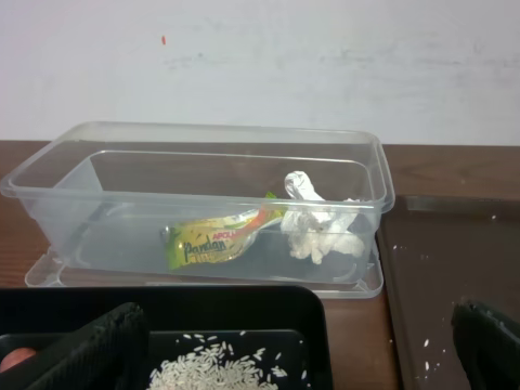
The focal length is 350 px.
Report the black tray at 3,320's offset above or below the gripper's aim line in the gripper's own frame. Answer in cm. 13.4 cm down
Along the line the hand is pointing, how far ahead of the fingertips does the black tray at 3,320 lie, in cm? 12.9 cm
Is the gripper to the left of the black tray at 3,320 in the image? no
